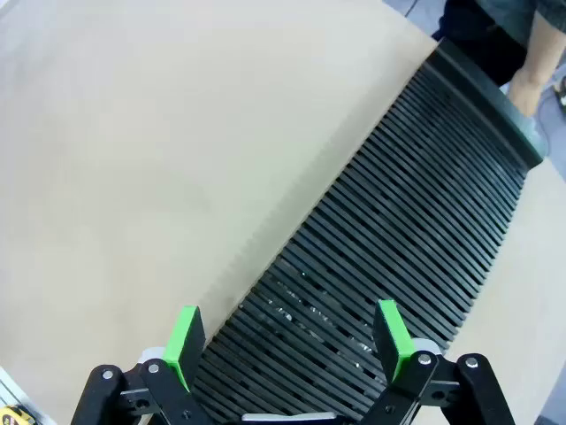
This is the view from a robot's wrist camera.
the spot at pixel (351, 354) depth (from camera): 23.3 cm
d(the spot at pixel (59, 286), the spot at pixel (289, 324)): 20.0 cm
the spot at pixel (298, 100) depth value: 28.4 cm
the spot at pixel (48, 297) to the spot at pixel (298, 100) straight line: 29.3 cm
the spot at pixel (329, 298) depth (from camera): 23.8 cm
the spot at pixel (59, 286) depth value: 22.6 cm
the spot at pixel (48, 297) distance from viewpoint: 22.2 cm
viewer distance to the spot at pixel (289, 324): 23.1 cm
